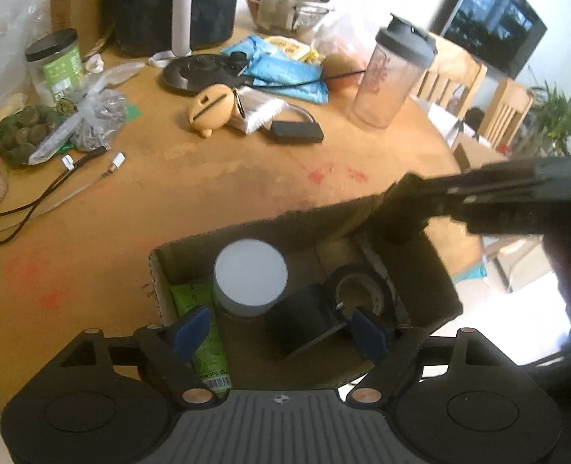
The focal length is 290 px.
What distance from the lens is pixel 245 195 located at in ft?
1.001

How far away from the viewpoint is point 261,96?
1.169 ft

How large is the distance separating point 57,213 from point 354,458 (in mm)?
337

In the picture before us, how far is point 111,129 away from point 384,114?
37.7 centimetres

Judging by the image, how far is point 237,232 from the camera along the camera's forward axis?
0.674 ft

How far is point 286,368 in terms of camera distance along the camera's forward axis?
0.718 ft

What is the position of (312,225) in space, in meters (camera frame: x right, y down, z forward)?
(0.022, -0.006, 0.244)

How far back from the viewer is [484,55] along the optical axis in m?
0.937

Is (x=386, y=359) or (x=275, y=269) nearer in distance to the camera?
(x=386, y=359)

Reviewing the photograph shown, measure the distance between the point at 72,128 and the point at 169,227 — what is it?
19.4cm

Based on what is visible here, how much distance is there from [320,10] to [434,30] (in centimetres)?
71.5

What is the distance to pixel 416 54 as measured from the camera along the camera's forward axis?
288 millimetres

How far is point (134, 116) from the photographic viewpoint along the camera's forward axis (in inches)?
13.27

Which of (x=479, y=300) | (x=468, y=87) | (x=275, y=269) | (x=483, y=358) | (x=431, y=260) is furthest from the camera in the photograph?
(x=479, y=300)

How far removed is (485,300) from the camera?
1151 millimetres

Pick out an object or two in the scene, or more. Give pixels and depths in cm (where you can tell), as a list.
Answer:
- green packet [215,354]: 20.2 cm
- black tape roll [357,293]: 25.9 cm
- open cardboard box [160,282]
- white-lidded jar [251,278]: 19.1 cm

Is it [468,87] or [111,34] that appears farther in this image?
[468,87]

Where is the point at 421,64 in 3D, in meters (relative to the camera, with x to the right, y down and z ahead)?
(0.173, -0.219, 0.299)
